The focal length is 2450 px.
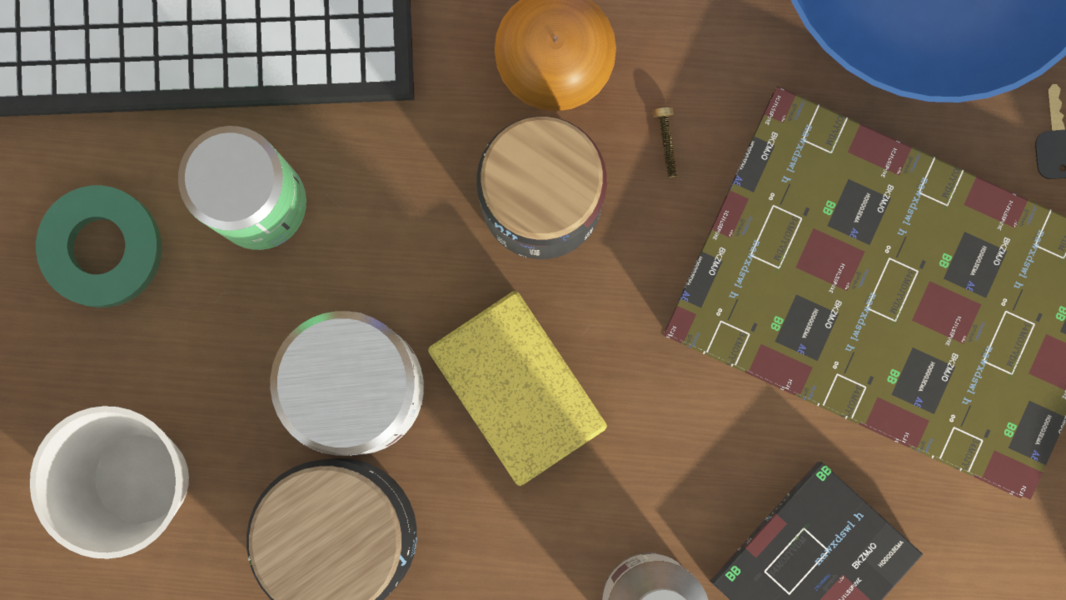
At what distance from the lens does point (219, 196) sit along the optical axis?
1232 mm

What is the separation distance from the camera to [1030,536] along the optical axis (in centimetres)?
135.5

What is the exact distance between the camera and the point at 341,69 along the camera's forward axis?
1.353 meters

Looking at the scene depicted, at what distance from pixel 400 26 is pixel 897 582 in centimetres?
40.9

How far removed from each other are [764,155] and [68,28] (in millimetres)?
391

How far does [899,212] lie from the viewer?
1337 millimetres

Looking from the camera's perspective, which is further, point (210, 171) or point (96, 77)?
point (96, 77)

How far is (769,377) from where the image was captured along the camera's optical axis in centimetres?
133.2

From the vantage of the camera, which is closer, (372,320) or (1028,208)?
(372,320)

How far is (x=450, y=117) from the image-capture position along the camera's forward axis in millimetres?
1369

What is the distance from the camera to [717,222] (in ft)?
4.387

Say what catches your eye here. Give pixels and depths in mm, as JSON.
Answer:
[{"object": "can", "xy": [241, 187], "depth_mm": 1232}]

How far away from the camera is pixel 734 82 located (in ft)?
4.493

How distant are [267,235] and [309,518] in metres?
0.158

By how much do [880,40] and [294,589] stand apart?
0.443m

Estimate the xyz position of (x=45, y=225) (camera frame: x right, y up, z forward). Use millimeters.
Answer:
(-268, 41, 1346)

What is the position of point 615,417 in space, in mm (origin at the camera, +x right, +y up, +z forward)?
(46, -65, 1359)
